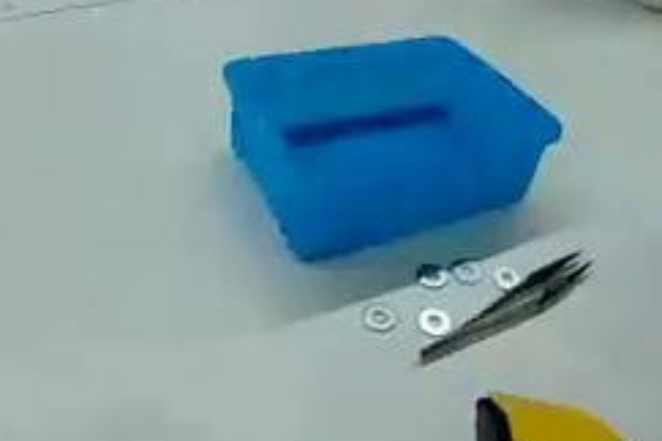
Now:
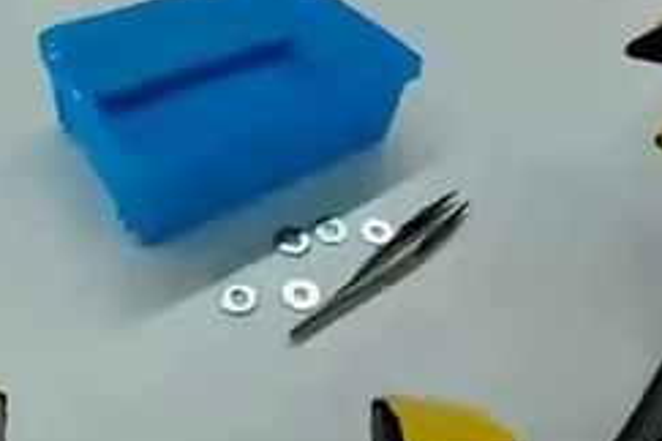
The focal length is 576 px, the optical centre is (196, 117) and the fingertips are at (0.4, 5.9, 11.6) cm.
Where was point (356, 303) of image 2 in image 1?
[482, 336]
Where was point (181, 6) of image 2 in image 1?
[350, 58]
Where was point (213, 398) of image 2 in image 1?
[346, 403]
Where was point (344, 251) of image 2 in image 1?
[477, 291]
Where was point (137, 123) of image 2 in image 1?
[307, 157]
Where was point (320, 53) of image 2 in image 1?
[471, 116]
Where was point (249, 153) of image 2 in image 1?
[405, 189]
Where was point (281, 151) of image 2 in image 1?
[432, 192]
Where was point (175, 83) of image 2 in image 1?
[342, 127]
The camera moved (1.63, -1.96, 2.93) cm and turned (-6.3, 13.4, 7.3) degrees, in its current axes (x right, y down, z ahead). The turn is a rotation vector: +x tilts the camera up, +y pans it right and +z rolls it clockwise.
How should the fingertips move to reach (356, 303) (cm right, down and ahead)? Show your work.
Same point in image 1: (482, 336)
Lens distortion: too large to triangulate
Depth by eye ≈ 23.2 cm
Right of the camera ≈ 6.9 cm
Down from the camera ≈ 8.0 cm
Offset = (right, down, depth) - fingertips = (6.9, 8.0, 23.2) - (0.4, 5.9, 11.6) = (6.5, 2.1, 11.6) cm
Is that point where the fingertips would close? no
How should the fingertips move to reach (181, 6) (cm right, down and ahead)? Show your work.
Same point in image 1: (350, 58)
Lens distortion: too large to triangulate
Depth by eye ≈ 32.0 cm
Right of the camera = (x - centre x) · depth / focal length = (181 - 196) · 32.0 / 576 = -0.8 cm
Down from the camera = (y - centre y) · depth / focal length = (6 - 117) · 32.0 / 576 = -6.2 cm
Offset = (right, down, depth) - fingertips = (-0.8, -6.2, 32.0) - (0.4, 5.9, 11.6) = (-1.2, -12.1, 20.4) cm
Is that point where the fingertips would close? no
